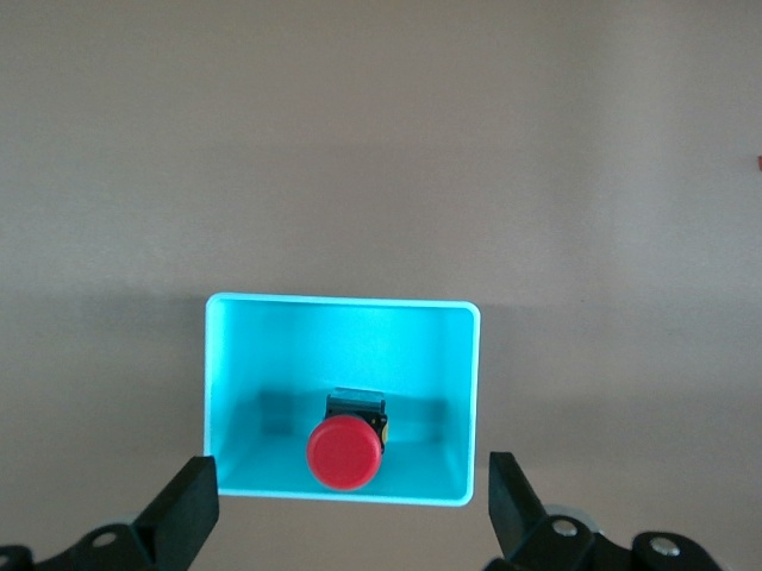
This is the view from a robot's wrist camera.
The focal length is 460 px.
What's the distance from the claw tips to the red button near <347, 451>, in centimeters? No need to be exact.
The red button near <347, 451> is 7 cm away.

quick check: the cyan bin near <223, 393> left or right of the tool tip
My answer: left.

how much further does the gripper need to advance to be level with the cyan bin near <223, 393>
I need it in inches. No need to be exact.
About 4 in.

